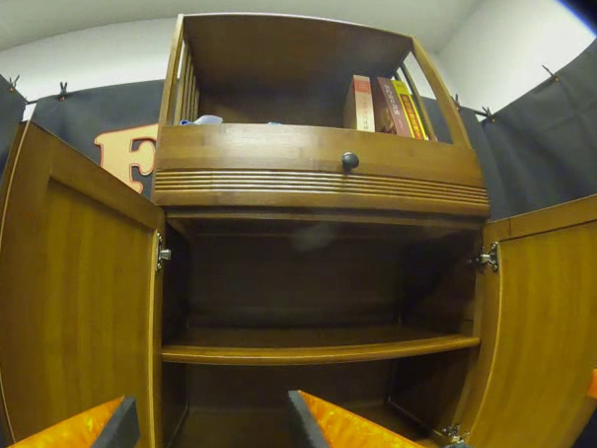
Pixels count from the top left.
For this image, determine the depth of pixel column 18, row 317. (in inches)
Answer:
5
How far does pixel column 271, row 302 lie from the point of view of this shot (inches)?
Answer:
33
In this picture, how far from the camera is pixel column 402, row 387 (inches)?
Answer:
30
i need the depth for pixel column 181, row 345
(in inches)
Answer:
18
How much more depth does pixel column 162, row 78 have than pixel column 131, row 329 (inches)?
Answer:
37
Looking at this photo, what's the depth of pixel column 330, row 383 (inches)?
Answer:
32
